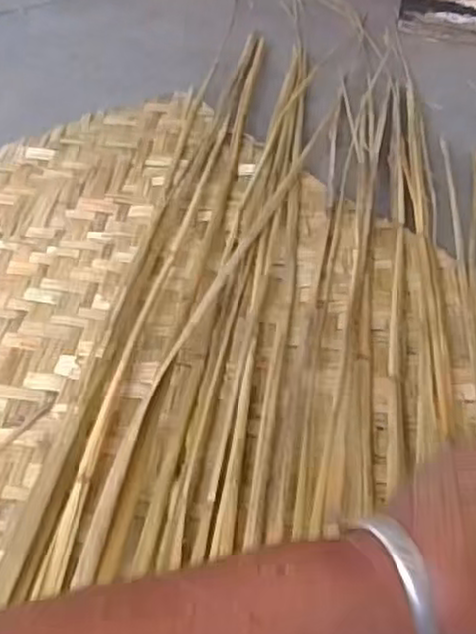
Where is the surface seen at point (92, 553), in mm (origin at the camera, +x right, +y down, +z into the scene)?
(-127, 206, 675)

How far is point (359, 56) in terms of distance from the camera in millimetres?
1390

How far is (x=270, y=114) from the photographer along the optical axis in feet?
4.014

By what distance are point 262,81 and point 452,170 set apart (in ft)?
1.368

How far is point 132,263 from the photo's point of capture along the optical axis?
95.7cm

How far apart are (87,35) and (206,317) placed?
2.872ft

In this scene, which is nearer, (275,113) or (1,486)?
(1,486)

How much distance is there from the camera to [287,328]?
86.8 centimetres

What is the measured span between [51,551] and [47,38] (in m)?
1.126

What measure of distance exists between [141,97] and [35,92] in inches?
7.85

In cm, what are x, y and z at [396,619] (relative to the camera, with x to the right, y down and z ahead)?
(5.7, 10.6, 26.4)

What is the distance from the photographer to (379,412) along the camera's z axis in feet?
2.579

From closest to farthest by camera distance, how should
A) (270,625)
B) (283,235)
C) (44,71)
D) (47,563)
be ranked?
(270,625) < (47,563) < (283,235) < (44,71)

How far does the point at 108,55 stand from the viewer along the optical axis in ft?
4.589

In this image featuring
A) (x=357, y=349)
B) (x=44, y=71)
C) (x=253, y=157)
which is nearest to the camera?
(x=357, y=349)

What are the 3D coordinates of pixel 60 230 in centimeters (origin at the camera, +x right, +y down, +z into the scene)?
(-24.6, -12.3, 100.8)

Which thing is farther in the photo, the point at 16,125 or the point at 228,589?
the point at 16,125

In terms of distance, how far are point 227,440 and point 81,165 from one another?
1.810 feet

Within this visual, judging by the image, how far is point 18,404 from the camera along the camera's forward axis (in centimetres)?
81.1

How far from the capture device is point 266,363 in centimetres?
83.0

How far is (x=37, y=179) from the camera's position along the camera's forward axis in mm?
1081

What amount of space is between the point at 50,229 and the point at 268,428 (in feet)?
1.469

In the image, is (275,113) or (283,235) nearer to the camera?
(283,235)
